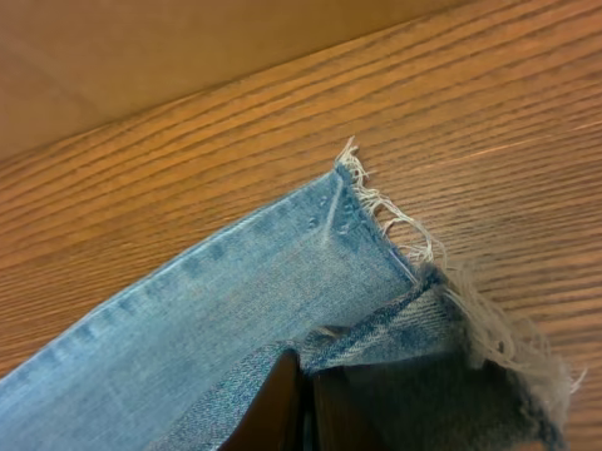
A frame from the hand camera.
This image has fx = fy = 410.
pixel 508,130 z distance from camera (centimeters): 19
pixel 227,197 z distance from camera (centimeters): 22
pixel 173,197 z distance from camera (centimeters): 23
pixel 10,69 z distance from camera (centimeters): 20
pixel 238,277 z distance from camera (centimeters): 21
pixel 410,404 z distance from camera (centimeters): 17
